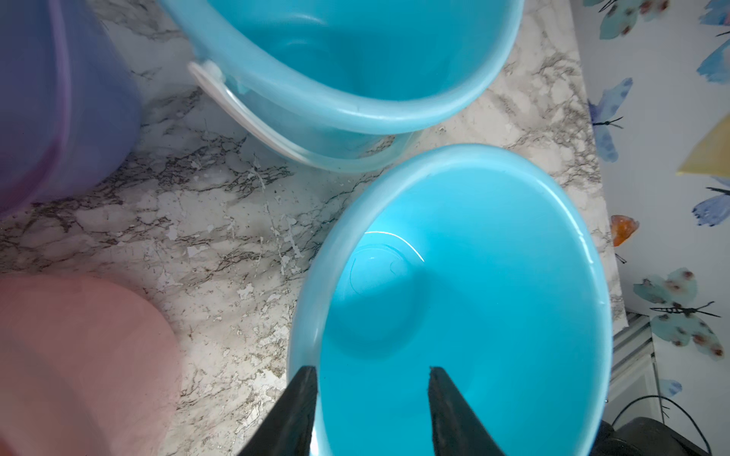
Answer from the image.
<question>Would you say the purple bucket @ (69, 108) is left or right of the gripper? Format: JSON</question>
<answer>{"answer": "left"}</answer>
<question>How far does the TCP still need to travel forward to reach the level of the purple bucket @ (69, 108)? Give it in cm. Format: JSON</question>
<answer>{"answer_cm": 7.1}</answer>
